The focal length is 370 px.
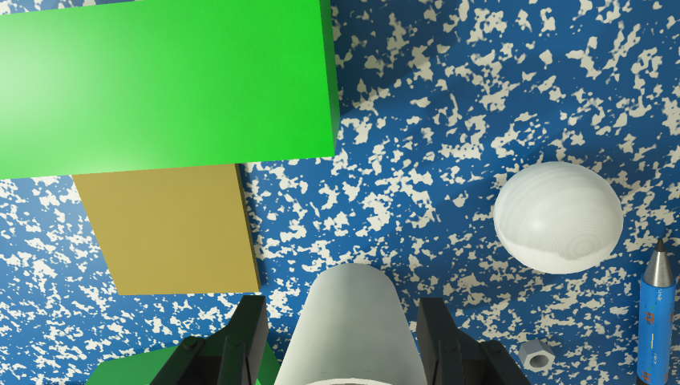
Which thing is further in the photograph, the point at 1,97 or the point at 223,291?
the point at 223,291

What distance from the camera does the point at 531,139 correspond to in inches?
7.95

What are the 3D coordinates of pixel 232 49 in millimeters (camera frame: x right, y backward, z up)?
(-37, -129, 50)

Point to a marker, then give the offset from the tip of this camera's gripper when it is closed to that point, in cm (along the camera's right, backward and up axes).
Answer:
(655, 319), offset (19.7, -7.7, -2.8)

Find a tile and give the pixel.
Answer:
(172, 229)

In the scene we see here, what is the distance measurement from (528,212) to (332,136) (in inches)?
3.94

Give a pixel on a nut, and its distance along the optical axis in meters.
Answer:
(537, 360), 0.266 meters

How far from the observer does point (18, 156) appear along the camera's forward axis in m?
0.15

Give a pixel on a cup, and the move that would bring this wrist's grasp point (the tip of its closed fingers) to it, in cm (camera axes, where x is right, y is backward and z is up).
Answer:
(352,334), offset (0.5, -2.0, -1.6)

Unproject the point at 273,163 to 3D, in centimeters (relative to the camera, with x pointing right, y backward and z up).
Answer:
(-3.8, -21.3, 1.7)

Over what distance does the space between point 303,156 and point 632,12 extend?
0.17 m

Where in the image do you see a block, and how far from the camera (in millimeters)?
(166, 86), 135 millimeters

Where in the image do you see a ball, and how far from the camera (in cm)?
[558, 217], 16.4 cm

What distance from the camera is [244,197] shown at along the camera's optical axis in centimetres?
22.4

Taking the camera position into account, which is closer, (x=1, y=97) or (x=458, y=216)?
(x=1, y=97)

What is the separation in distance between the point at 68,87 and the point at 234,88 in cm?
6.2

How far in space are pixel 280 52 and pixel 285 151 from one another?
0.04 meters

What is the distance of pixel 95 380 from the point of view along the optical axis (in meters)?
0.27

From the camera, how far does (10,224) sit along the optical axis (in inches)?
9.37

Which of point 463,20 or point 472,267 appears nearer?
point 463,20

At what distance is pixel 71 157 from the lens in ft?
0.49

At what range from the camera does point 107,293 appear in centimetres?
26.0

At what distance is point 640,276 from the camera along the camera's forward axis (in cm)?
23.7
